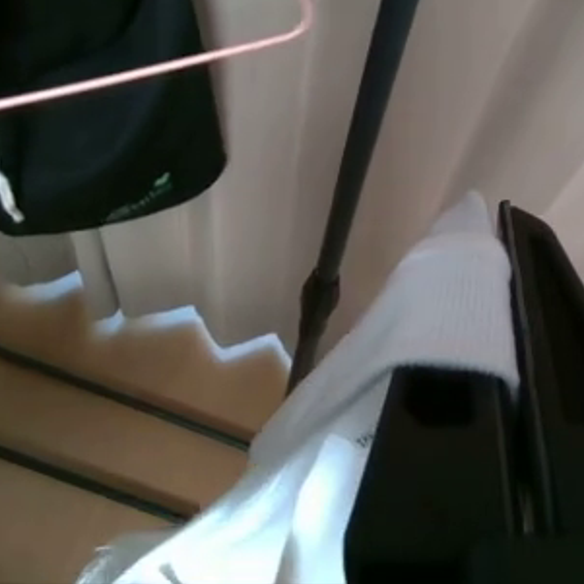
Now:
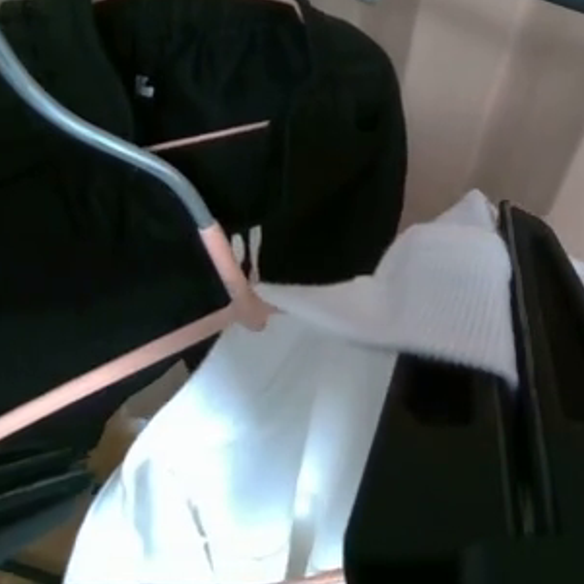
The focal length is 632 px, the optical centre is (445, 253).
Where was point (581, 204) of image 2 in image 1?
[424, 75]
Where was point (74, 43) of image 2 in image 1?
out of view
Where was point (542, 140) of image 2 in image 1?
out of view
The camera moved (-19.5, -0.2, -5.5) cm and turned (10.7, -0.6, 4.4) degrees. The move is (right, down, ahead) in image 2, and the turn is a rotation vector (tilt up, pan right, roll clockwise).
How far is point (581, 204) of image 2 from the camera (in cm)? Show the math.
In image 1: (424, 75)
Lens distortion: small
With the camera's turn undone = (424, 75) rotated by (-10.7, 0.6, -4.4) degrees = (423, 199)
Shift in x = 423 − 581 = -158 px
Pixels from centre = 423 − 445 = -22 px
Depth = (focal length × move right − pixels from centre × move ahead) / shift = (632 × (-19.5) − (-22) × (-5.5)) / (-158) = (-12324 − 121) / (-158) = -12445 / (-158) = 78.8 cm
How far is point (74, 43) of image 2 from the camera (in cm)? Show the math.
In image 1: out of view, so can't triangulate
Depth by eye ≈ 45.6 cm
